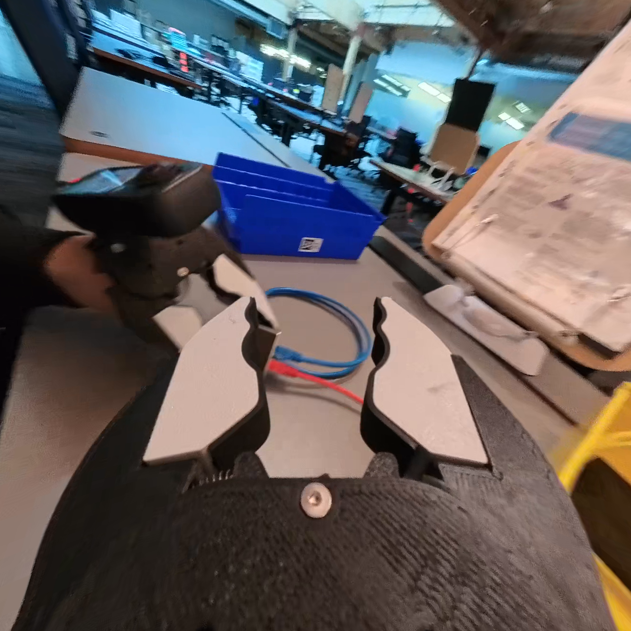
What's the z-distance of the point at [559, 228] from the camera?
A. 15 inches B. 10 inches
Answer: A
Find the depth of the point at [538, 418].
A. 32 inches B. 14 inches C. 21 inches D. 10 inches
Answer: B
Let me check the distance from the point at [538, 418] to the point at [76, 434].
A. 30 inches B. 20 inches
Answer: B
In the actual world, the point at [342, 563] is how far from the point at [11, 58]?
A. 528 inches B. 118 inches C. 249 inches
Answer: C
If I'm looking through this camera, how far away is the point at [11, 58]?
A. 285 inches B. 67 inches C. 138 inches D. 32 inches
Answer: C
